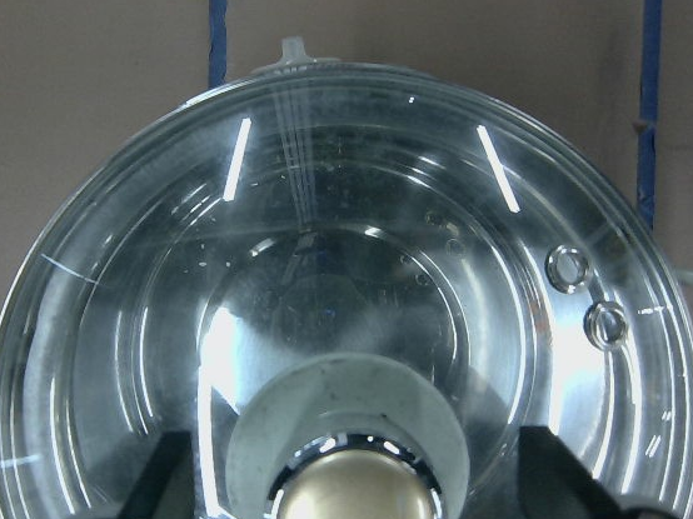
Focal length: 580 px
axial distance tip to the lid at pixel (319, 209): 13 cm
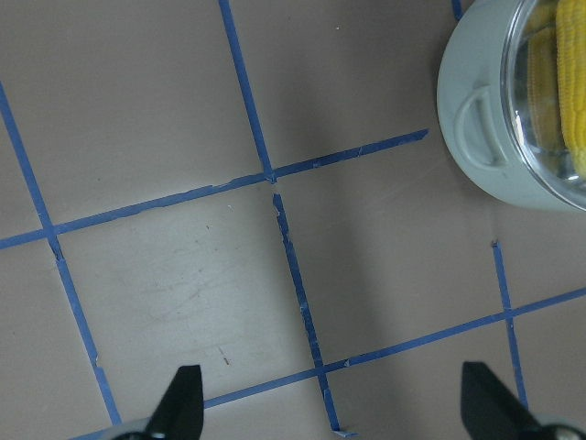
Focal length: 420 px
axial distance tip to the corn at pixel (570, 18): 26 cm
